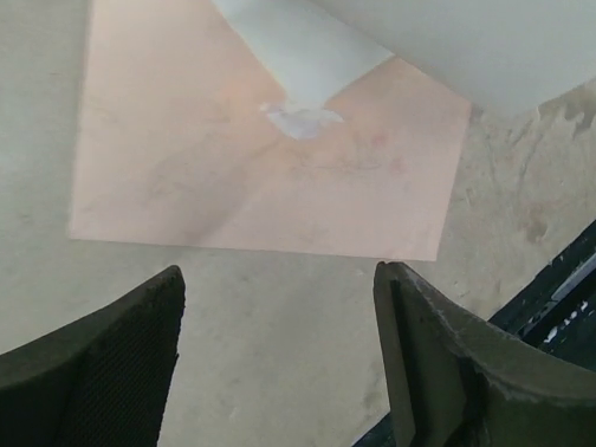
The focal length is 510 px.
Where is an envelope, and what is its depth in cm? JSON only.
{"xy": [243, 155], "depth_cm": 19.9}
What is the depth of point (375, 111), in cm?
21.5
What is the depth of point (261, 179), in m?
0.204
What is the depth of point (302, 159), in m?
0.208
